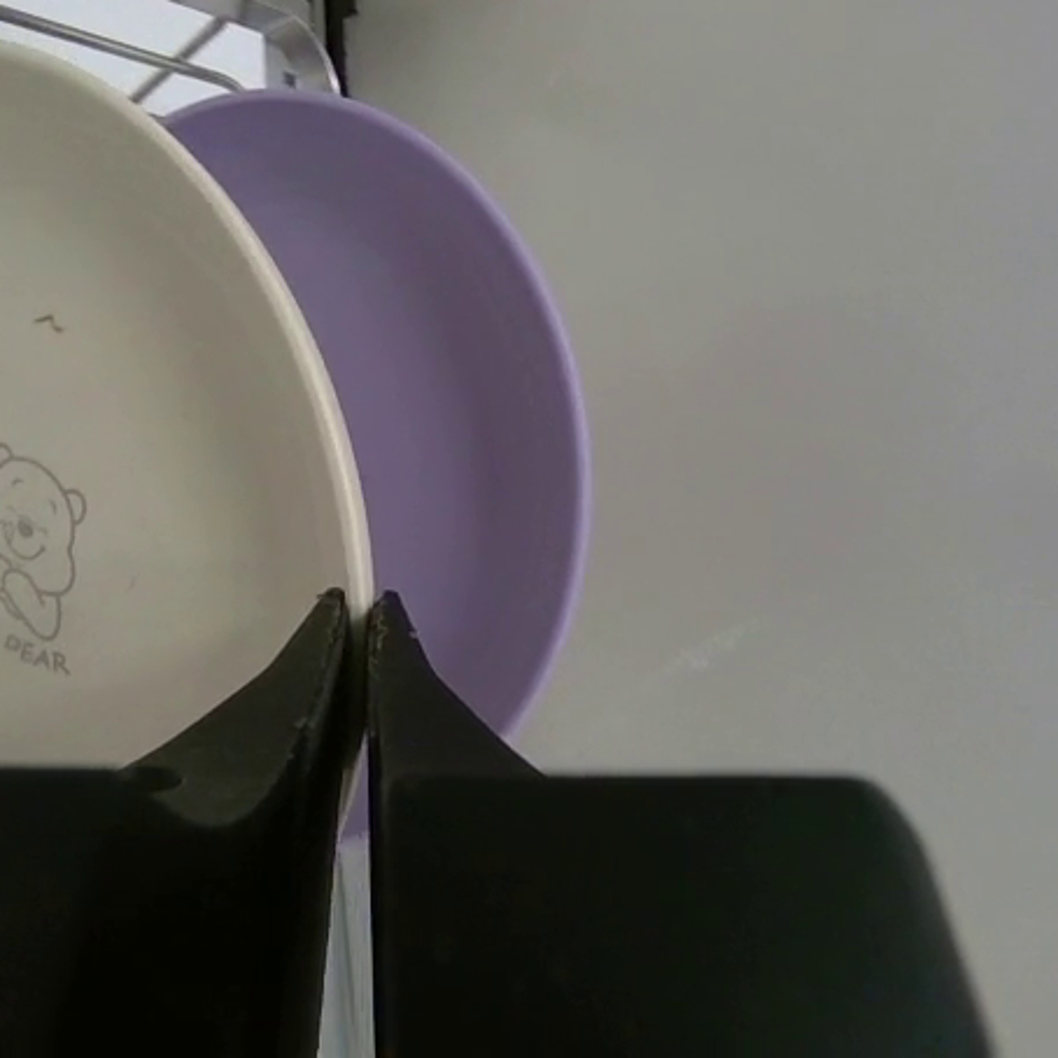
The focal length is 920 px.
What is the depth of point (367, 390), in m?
0.241
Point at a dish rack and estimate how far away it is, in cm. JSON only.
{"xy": [283, 31], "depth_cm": 26.9}
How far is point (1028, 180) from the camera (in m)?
0.299
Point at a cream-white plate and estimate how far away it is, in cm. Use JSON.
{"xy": [75, 509], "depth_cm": 18.5}
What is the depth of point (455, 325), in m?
0.217
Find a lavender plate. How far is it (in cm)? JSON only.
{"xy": [422, 294], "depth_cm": 22.3}
